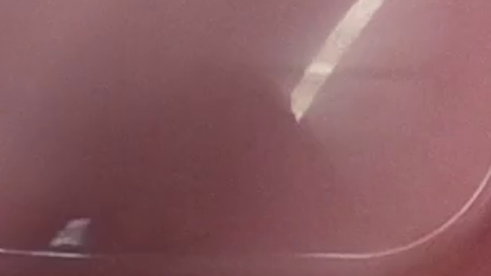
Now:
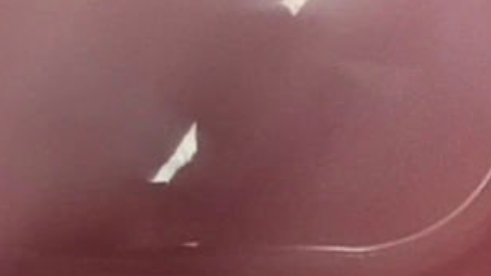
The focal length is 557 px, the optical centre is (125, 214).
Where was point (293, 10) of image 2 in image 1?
out of view
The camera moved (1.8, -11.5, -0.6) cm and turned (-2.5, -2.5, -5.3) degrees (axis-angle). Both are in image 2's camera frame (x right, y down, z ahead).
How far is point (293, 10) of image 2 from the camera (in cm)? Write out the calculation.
Match in image 1: out of view, so can't triangulate
Depth: about 8.3 cm
